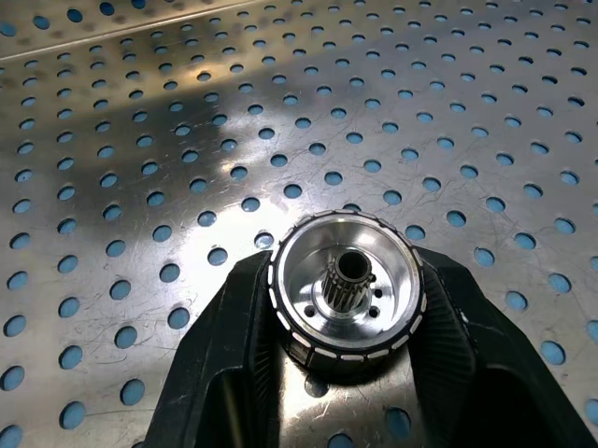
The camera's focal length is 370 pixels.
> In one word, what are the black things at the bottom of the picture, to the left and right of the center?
Fingers
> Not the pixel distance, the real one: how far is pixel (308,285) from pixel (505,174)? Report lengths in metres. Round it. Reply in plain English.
Around 0.09 meters.
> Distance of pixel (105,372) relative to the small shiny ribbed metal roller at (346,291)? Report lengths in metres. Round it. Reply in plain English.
About 0.07 meters, straight-line.
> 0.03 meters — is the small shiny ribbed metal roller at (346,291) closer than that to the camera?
no
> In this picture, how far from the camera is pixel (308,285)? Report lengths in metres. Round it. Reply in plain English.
It's roughly 0.09 meters from the lens.
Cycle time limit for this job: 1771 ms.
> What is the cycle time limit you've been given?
The cycle time limit is 1771 ms.
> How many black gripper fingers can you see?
There are two black gripper fingers.
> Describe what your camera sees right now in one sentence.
Two black gripper fingers are around a round, shiny metal part with a splined hollow post in its center, above a perforated metal surface.
